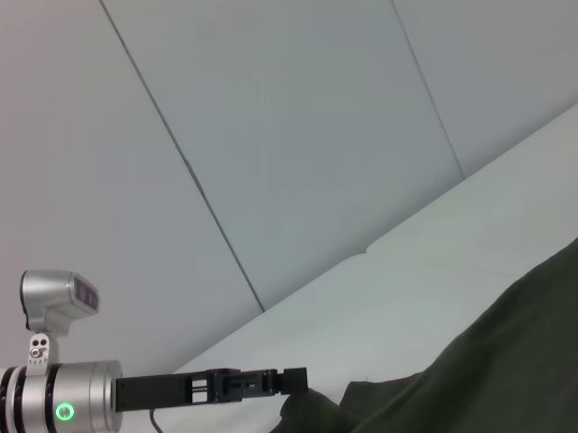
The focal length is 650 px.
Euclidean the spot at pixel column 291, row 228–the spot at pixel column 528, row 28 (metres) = 0.514
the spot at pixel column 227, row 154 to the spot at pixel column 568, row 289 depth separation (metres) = 0.297
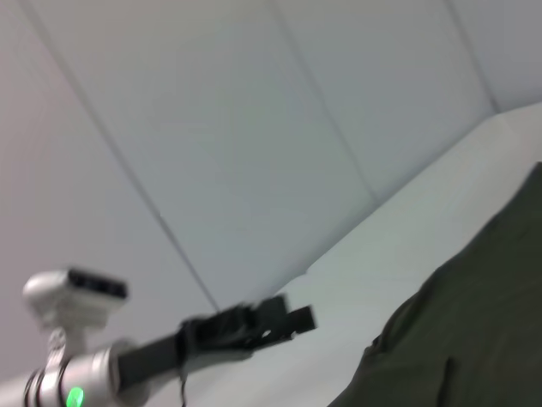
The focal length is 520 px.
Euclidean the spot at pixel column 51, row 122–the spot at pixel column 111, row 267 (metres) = 0.235
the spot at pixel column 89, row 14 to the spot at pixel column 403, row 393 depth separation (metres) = 0.332
